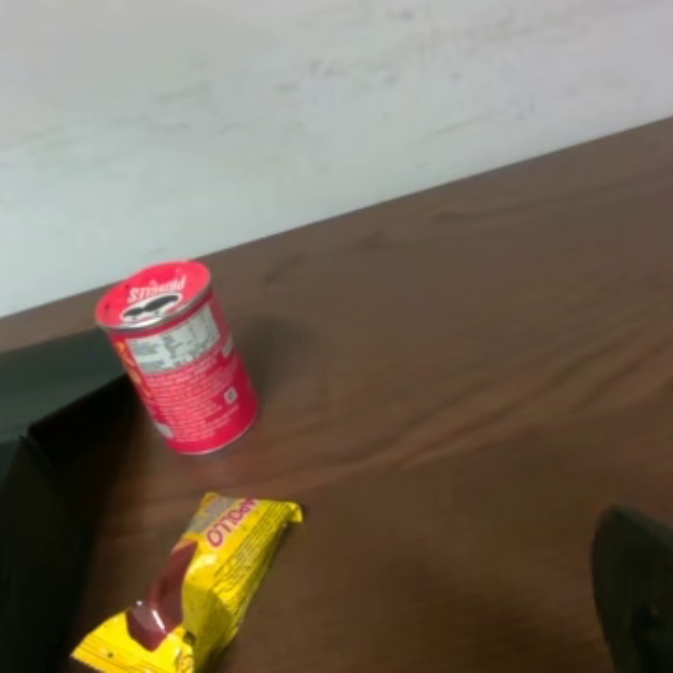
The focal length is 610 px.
Along the approach direction, how far must the gripper still advance to reach the red can at (180, 359) in inches? No need to be exact. Reply in plain English. Around 9 in forward.
Align with the red can at (180, 359): left or right? Reply in plain English. I'm going with left.
Relative to where the hand is now, is the yellow-and-red packet at (197, 580) left or right? Reply in plain English. Left, that's it.
In the gripper's frame of reference, is the yellow-and-red packet at (197, 580) up or down from the jaws' axis, and how much in inches? No need to be exact. Reply in plain English. Around 6 in down, I think.
How far forward of the tool tip is the yellow-and-red packet at (197, 580), along the tool axis in inches? No need to be exact. Reply in plain English. About 5 in along the axis.
